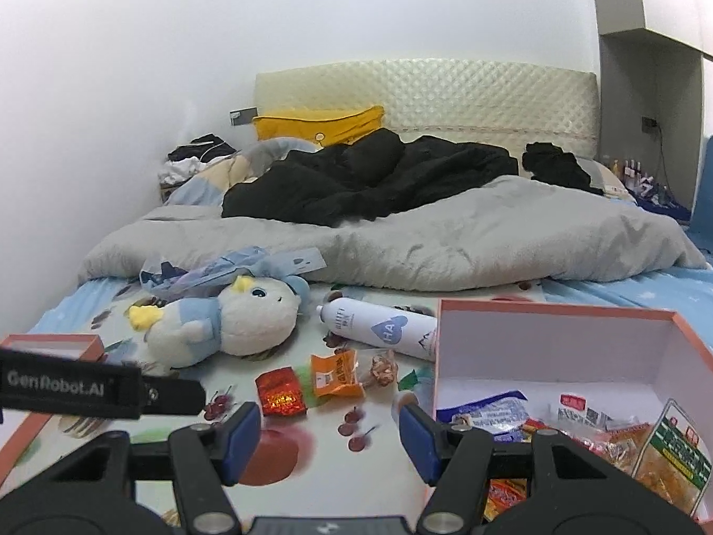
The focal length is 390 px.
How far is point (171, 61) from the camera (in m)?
1.689
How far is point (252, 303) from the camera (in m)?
0.532
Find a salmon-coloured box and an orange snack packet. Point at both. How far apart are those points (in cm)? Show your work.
Salmon-coloured box: at (629, 358), depth ≈ 40.5 cm
Orange snack packet: at (333, 375), depth ≈ 49.5 cm
Difference in the image plane ≈ 39.2 cm
Depth difference = 49.5 - 40.5 = 9.0 cm
Total distance = sqrt(difference in the image plane^2 + depth difference^2) = sqrt(39.2^2 + 9.0^2) = 40.2 cm
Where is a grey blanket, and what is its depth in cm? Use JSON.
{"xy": [509, 230], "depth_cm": 68.0}
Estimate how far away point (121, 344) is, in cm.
63.0
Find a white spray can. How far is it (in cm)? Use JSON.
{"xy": [403, 332], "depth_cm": 51.7}
